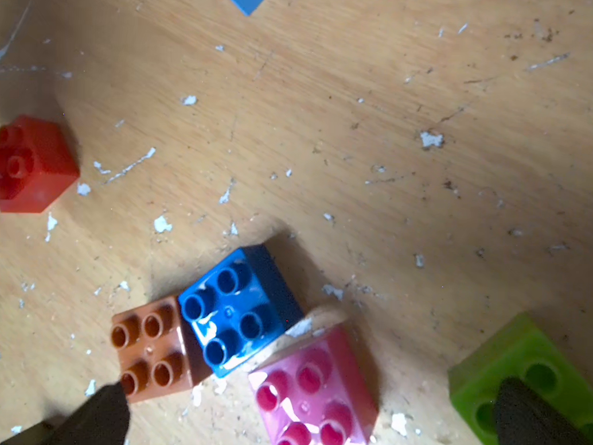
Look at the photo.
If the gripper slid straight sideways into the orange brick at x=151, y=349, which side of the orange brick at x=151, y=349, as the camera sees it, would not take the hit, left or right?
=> Left.
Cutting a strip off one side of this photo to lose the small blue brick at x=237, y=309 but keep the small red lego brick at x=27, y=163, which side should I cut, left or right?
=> Right.
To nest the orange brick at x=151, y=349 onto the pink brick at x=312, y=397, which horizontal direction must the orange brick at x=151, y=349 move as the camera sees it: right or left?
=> Right.
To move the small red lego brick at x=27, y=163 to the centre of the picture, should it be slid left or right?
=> Right.
